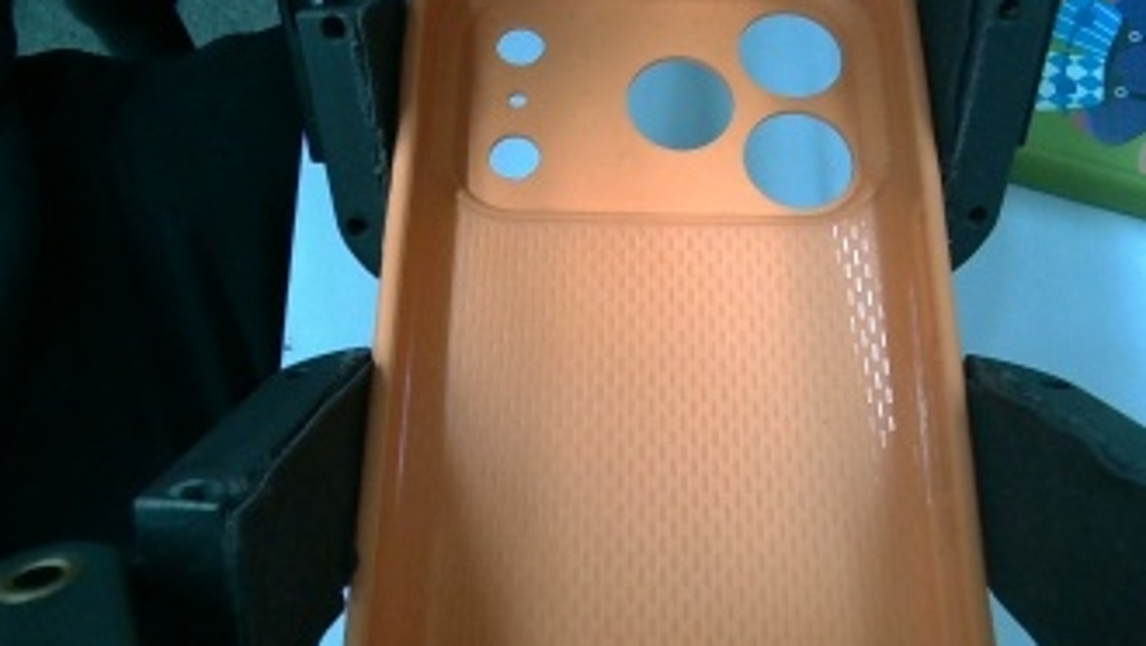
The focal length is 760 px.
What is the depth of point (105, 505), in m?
0.251
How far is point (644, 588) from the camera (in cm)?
8.4
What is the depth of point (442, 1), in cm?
10.3
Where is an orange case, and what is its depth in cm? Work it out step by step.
Pixel: (671, 543)
Opposite edges: (376, 336), (953, 336)
Span in the image = 953 - 376 = 577 px
Real span ≈ 6.6 cm
Depth = focal length * real span / span in the image = 760 * 6.6 / 577 = 8.7 cm
